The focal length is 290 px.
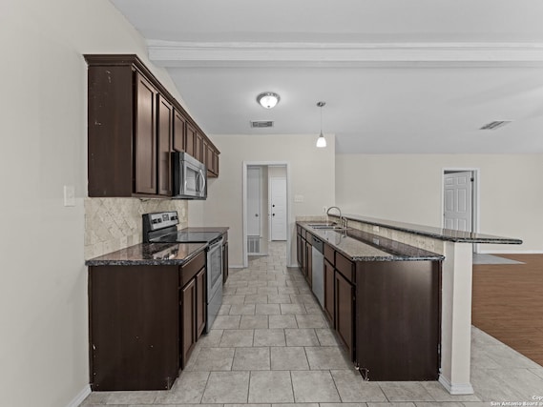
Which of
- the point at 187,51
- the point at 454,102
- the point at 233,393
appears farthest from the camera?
the point at 454,102

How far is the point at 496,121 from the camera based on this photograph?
16.6ft

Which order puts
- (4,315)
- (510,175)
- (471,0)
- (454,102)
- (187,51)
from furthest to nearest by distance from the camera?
(510,175)
(454,102)
(187,51)
(471,0)
(4,315)

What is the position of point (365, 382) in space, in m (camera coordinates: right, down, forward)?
(0.65, 1.23, 2.00)

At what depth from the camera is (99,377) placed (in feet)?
6.23

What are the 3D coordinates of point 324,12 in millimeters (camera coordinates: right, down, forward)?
(452, -1618, 2472)

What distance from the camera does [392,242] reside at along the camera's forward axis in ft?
8.46

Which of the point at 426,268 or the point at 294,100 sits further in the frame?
the point at 294,100

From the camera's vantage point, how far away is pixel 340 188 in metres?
6.80

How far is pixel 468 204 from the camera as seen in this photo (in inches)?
266

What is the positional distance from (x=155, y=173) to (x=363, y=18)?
222 centimetres

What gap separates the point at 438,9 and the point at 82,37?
2725 millimetres

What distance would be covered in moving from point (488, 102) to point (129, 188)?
5037 mm

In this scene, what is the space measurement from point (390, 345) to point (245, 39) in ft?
9.71

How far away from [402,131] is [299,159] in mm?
2005

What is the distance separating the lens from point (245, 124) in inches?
196

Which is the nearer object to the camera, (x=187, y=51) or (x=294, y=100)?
(x=187, y=51)

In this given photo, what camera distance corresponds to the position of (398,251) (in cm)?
224

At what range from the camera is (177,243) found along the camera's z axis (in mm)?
2684

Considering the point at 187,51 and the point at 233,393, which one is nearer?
the point at 233,393

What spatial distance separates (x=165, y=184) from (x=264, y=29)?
1.71 metres

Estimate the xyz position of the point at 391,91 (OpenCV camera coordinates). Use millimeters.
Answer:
(1675, -1557, 4081)

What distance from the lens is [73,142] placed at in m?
1.76
